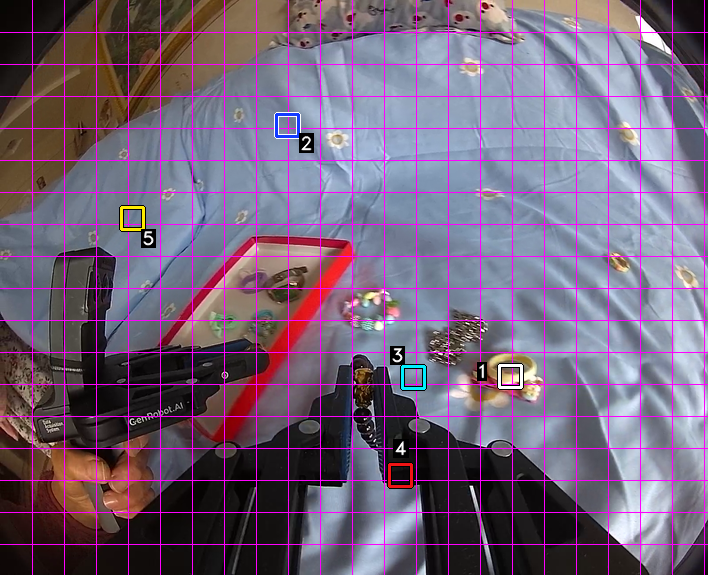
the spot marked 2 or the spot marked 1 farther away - the spot marked 2
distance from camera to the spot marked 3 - 0.22 m
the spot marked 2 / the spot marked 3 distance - 0.59 m
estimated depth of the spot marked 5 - 0.60 m
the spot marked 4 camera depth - 0.06 m
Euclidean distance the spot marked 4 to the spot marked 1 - 0.15 m
